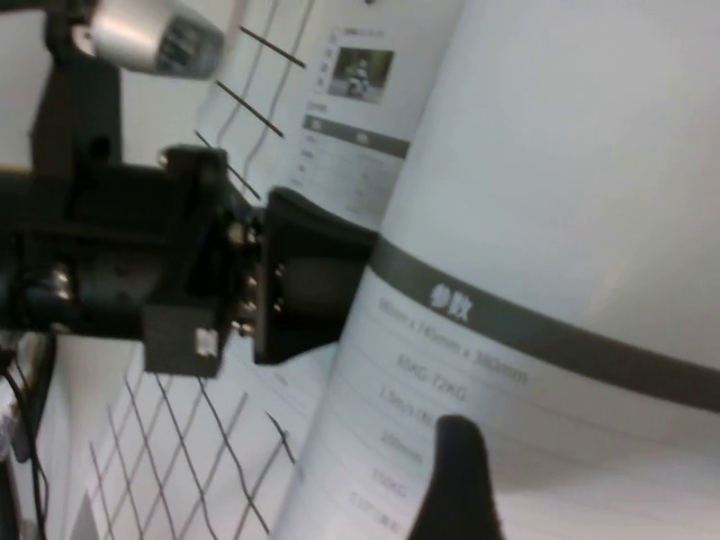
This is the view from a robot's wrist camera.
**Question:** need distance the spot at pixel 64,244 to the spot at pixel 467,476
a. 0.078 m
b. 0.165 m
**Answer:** b. 0.165 m

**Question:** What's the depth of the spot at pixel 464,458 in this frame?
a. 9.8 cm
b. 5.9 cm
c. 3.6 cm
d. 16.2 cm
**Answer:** a. 9.8 cm

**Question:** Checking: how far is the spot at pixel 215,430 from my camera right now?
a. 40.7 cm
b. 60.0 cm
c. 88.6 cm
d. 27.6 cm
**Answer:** a. 40.7 cm

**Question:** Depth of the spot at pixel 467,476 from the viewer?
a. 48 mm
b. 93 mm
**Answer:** b. 93 mm

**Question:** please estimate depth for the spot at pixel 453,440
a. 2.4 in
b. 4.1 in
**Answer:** b. 4.1 in

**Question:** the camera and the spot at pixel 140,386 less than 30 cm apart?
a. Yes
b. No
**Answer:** b. No

